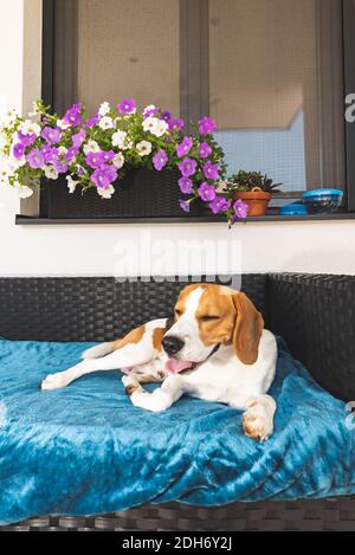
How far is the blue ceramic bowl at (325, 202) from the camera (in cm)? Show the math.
Edges: (303, 202), (342, 200)
True size ≈ 19.0 cm
Size in the image = √((342 - 303)² + (202 - 200)²) = 39 px
Focal length ≈ 380 px
Depth = focal length · true size / size in the image = 380 · 19.0 / 39 = 185.1 cm
